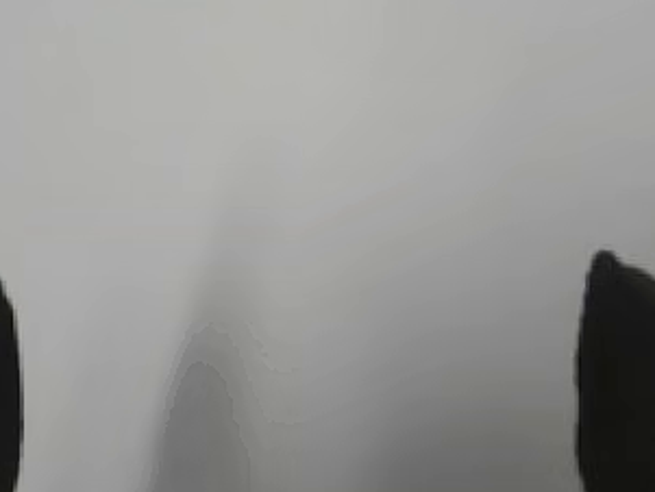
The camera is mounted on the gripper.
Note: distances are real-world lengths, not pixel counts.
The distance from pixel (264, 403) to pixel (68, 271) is 48 mm.
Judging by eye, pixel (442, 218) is 201 mm from the camera.
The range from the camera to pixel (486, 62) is 220 mm.
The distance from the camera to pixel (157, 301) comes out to 199 mm.
